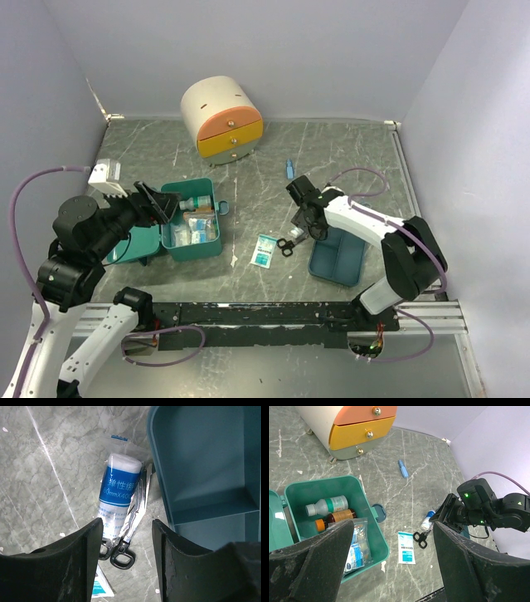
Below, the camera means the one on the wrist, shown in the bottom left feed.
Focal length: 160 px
1. Are my fingertips within 0.01m of the blue-labelled bandage roll at pixel (118, 493)? (Y/N)
N.
